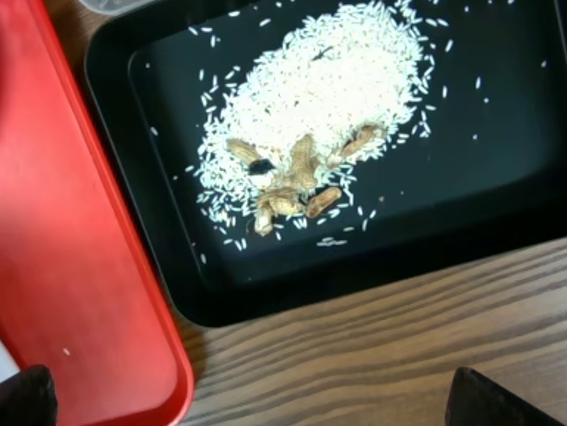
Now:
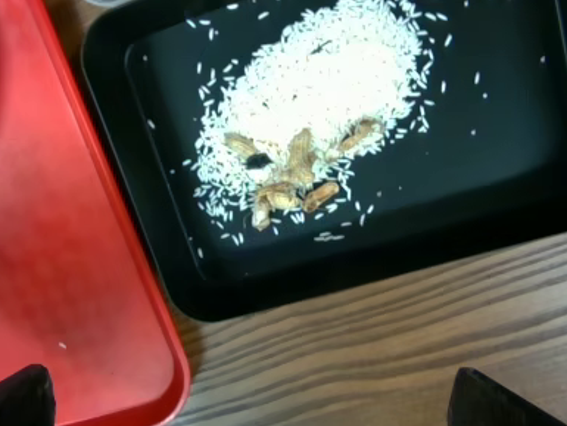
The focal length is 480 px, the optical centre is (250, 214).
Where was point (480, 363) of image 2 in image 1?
[484, 367]
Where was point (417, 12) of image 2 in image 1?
[418, 18]
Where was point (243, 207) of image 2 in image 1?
[246, 212]
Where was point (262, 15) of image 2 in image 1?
[264, 22]
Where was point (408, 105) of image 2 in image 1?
[410, 110]
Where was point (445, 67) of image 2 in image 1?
[446, 72]
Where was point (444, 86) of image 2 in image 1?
[445, 91]
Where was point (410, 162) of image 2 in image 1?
[412, 167]
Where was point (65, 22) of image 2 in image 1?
[68, 31]
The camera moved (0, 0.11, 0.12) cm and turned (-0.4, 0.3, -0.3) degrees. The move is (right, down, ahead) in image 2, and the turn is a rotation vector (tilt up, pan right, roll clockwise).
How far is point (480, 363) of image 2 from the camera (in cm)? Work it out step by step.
In image 1: (484, 367)
Lens distortion: small
Corrected for the turn = (484, 367) rotated by (0.4, -0.3, 0.3) degrees = (480, 364)
Disparity in y = 364 − 363 = 1 px, too small to triangulate
Estimated depth ≈ 31.7 cm
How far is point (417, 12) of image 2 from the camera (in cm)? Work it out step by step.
In image 1: (418, 18)
Lens distortion: small
Corrected for the turn = (418, 18) rotated by (0.4, -0.3, 0.3) degrees = (417, 15)
Disparity in y = 15 − 12 = 3 px, too small to triangulate
Estimated depth ≈ 26.9 cm
